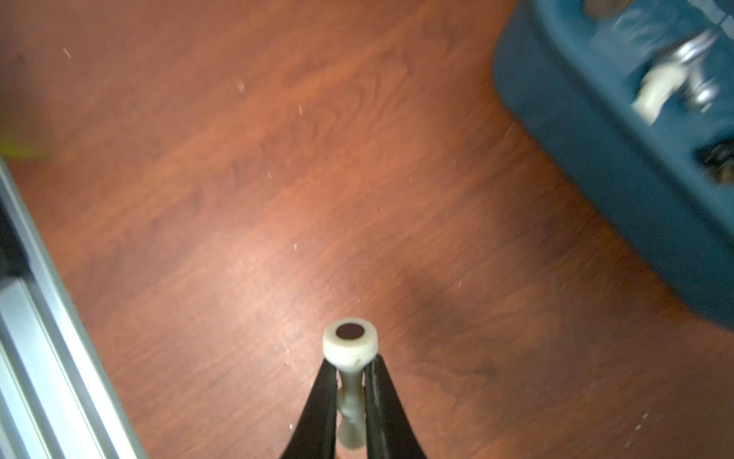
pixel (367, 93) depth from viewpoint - 7.2 in
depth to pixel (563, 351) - 6.4 in
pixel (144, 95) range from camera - 7.5 in
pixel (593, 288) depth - 6.5 in
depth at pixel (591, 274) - 6.5 in
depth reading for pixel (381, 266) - 6.7 in
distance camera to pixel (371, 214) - 6.9 in
